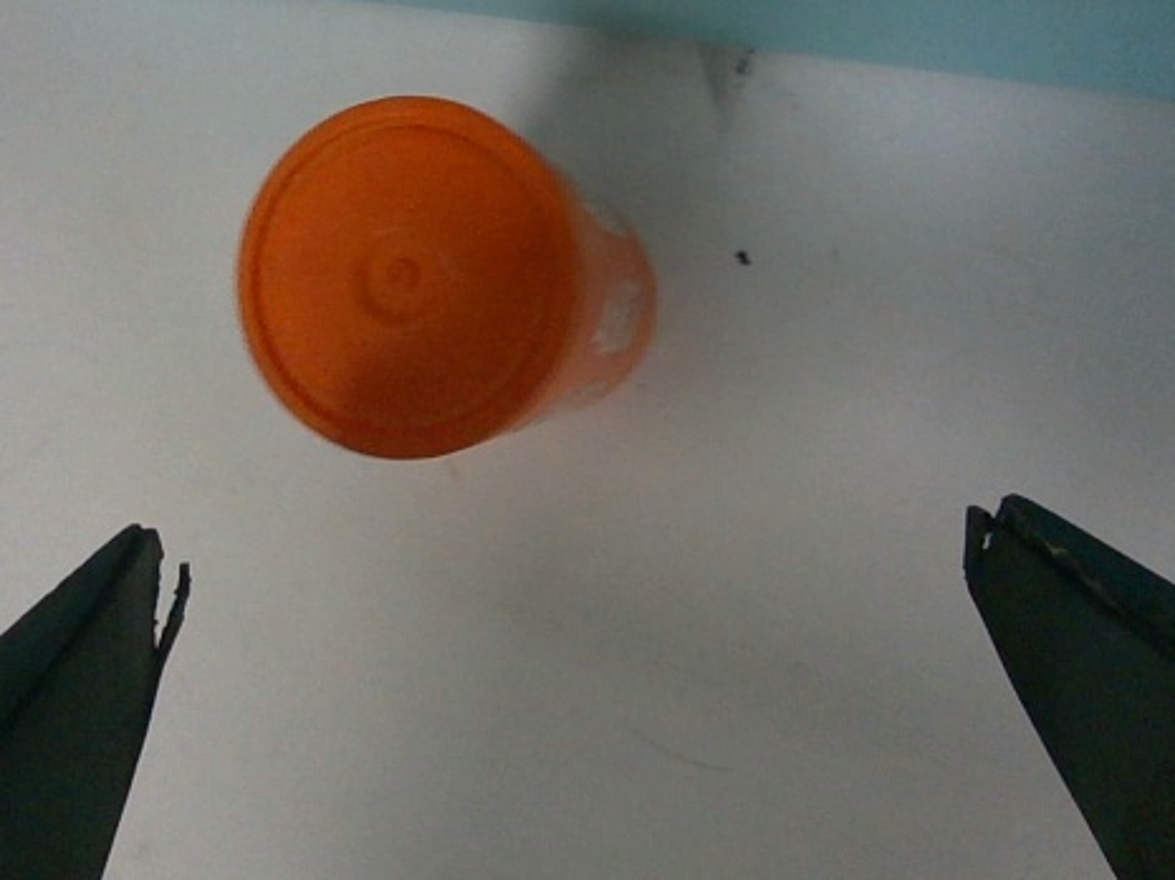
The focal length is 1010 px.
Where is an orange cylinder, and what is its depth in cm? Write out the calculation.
Position in the image: (435, 297)
Opposite edges: (315, 428), (544, 162)
Size in the image = sqrt((544 - 315)**2 + (428 - 162)**2) = 351 px
True size ~ 4.6 cm
Distance from the camera = focal length * true size / size in the image = 1010 * 4.6 / 351 = 13.2 cm
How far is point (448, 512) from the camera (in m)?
0.210
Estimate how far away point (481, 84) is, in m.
0.210
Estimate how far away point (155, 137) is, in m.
0.230
